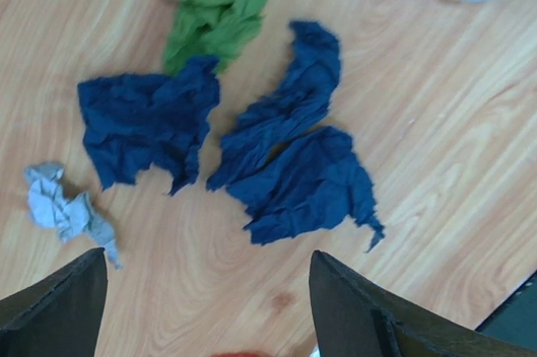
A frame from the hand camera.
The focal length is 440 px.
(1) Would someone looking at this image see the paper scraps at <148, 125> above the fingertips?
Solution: Yes.
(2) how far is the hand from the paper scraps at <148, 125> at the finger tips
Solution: 4.5 in.
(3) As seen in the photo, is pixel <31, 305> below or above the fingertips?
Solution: Below.
